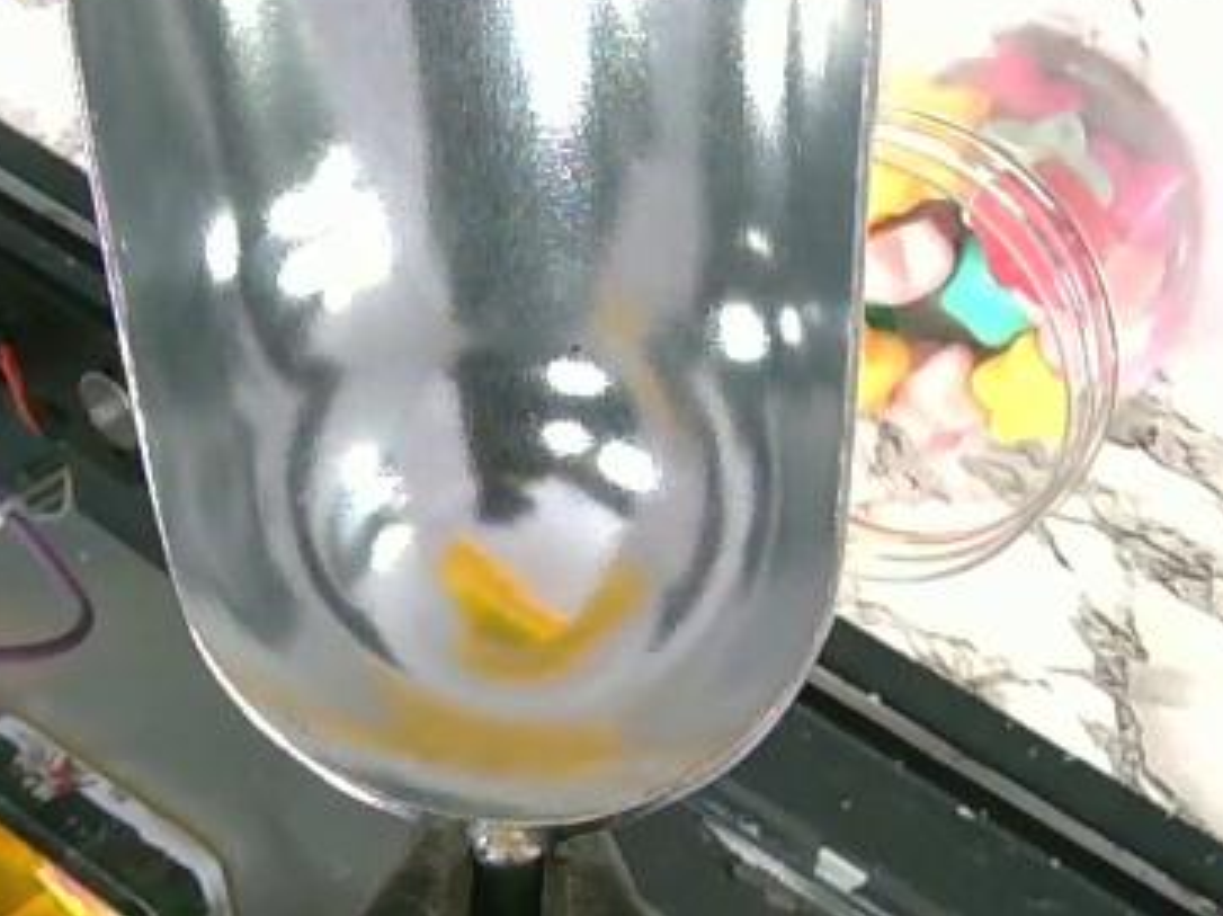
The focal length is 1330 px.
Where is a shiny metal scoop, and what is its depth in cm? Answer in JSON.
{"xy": [481, 130], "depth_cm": 10.6}
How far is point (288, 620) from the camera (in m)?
0.12
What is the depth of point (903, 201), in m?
0.26
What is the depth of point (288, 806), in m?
0.59
